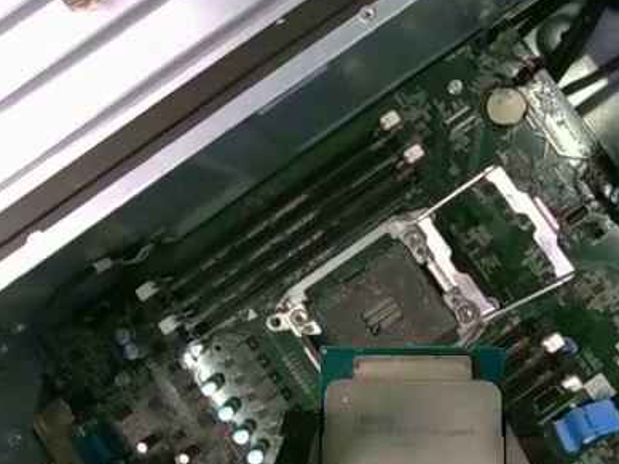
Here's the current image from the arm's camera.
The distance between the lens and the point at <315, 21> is eighteen centimetres.
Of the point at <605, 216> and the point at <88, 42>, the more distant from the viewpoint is the point at <88, 42>.
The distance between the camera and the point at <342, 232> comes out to thirty-three centimetres.
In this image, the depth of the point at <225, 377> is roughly thirty-three centimetres.
